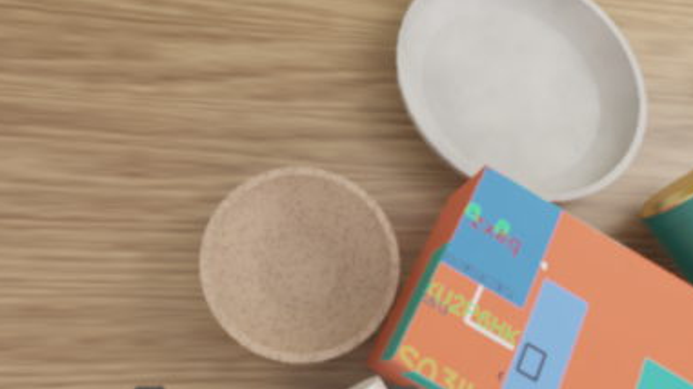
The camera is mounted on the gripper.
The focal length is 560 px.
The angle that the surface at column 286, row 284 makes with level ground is 0°.
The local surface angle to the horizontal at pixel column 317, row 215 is 40°.
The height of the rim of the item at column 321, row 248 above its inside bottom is 2.5 centimeters.
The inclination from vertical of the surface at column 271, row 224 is 52°.
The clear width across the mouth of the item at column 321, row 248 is 8.4 centimeters.
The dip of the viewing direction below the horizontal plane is 68°.
